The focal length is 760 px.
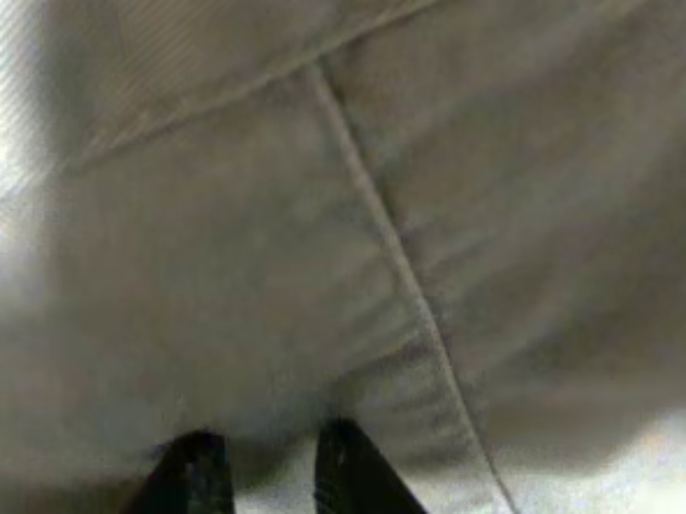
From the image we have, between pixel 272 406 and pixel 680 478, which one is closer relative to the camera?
pixel 272 406

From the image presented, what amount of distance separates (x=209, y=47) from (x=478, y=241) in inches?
1.68

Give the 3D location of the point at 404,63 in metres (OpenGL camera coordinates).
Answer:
(0.007, 0.023, -0.091)

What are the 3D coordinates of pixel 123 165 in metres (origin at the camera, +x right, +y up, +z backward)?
(-0.025, 0.011, -0.085)

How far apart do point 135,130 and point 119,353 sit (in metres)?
0.027

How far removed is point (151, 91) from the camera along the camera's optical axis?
84mm

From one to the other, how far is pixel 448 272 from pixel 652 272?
3.4cm

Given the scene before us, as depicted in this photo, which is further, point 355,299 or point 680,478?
point 680,478

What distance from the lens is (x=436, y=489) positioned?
112 millimetres

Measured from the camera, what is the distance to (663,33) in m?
0.102

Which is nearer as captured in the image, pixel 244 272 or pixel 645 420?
pixel 244 272

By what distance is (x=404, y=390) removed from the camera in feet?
0.344

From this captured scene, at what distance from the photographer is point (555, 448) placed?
11.6 cm

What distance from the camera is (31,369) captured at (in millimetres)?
88

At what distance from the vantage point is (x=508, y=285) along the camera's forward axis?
4.13 inches

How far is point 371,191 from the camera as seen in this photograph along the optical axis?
0.093 meters

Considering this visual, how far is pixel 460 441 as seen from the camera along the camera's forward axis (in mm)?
110

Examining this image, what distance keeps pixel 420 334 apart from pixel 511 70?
36 mm

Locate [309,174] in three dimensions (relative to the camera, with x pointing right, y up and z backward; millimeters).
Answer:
(-4, 10, -91)

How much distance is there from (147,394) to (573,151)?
0.064m

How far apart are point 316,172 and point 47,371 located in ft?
0.132
